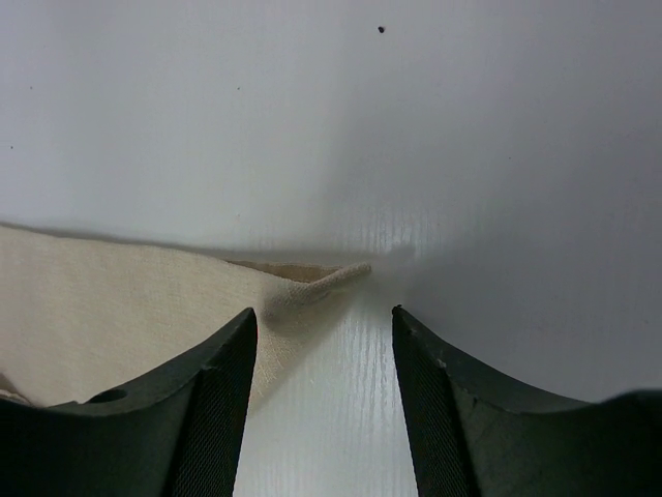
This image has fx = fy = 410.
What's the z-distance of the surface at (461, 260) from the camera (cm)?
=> 13.8 cm
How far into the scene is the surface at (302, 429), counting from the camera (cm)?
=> 18.9 cm
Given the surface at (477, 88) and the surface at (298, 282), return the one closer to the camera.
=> The surface at (477, 88)
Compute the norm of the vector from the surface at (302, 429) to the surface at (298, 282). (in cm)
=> 7.4 cm
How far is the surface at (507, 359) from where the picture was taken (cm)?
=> 13.5 cm
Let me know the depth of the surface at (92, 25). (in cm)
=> 22.7 cm
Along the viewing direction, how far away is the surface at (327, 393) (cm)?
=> 17.8 cm
